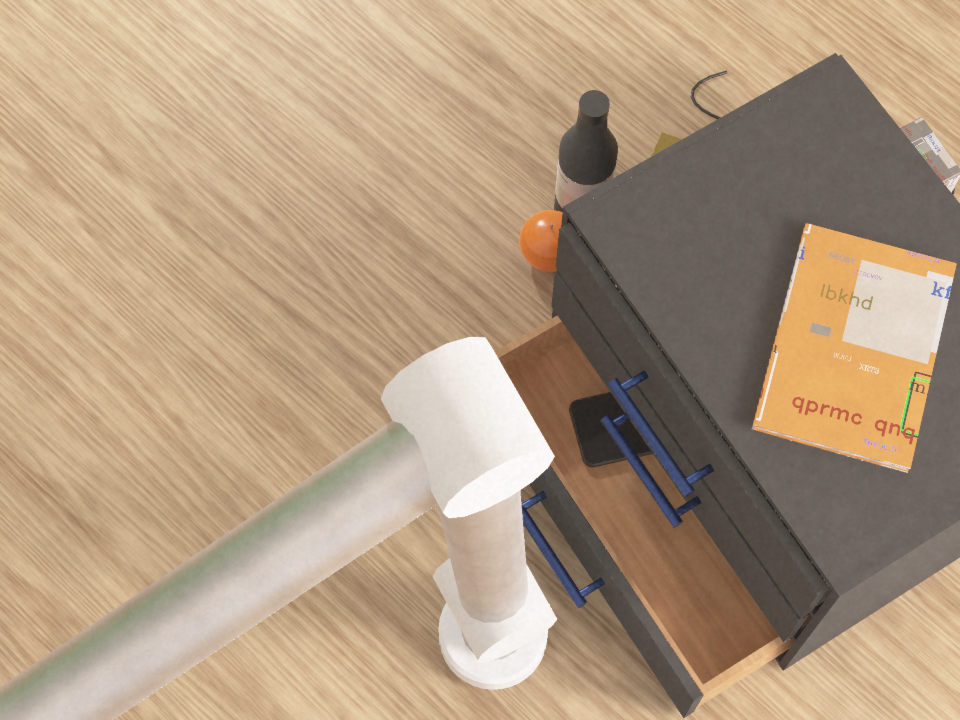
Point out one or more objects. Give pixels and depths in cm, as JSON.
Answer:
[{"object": "bottle", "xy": [586, 151], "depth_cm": 183.3}]

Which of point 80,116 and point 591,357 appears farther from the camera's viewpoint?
point 80,116

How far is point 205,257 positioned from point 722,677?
711mm

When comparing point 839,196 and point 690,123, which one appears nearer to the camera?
point 839,196

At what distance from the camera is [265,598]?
3.946ft

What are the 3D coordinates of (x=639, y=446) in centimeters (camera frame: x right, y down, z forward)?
(16.4, 8.9, 187.6)

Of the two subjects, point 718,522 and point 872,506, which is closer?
point 872,506

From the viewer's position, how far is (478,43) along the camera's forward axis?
2.07m

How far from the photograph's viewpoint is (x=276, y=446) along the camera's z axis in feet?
6.22

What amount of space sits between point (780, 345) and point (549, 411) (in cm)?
35.9

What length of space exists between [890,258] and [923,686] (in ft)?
1.49

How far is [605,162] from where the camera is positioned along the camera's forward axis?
185.1 cm

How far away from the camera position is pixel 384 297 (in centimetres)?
195.7

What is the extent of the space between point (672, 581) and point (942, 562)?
0.27m

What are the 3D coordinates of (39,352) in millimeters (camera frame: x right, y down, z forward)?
(-466, -8, 1932)

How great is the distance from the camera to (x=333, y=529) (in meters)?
1.19

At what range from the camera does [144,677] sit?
1.22 m

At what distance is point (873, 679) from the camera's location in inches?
71.18
